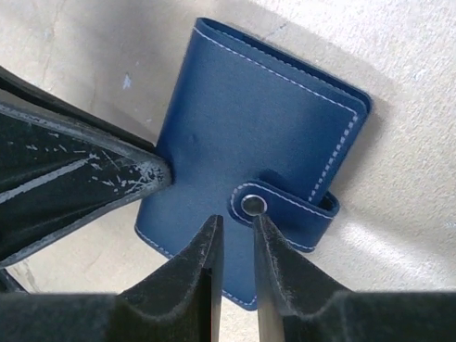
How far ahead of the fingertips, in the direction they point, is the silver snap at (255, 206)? To be level with the silver snap at (255, 206), the gripper must still advance 0.9 cm.
